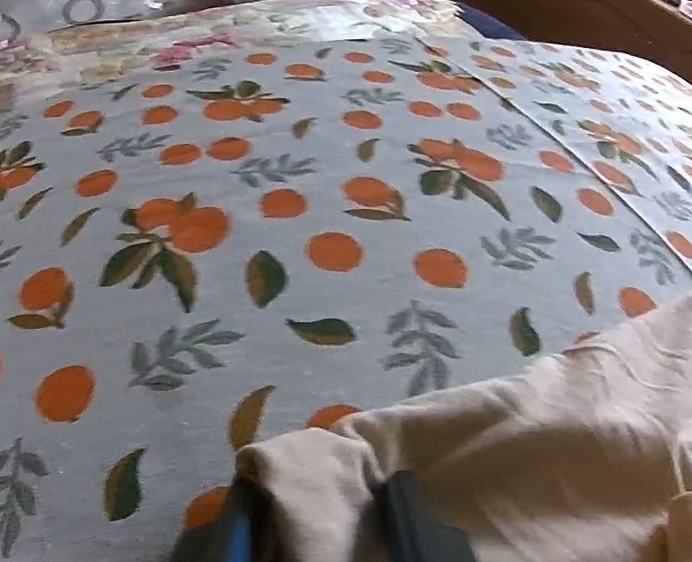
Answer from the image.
[request] Pixel column 447, row 101 vs pixel column 82, row 283, which is nearer the lens? Reply in plain English.
[reply] Of pixel column 447, row 101 and pixel column 82, row 283, the one in front from the camera's view is pixel column 82, row 283.
[request] Who is nearer to the camera, pixel column 268, row 341 or pixel column 488, row 524? Reply in plain English.
[reply] Pixel column 268, row 341 and pixel column 488, row 524 differ in depth, and the closer of them is pixel column 488, row 524.
[request] Distance of pixel column 597, row 63 from the lens (mm)? Reply in plain English.
[reply] From the look of it, pixel column 597, row 63 is 395 mm from the camera.
[request] How far does the camera sit from pixel column 176, row 518 (mm)? Reply in plain English.
[reply] Pixel column 176, row 518 has a depth from the camera of 113 mm.
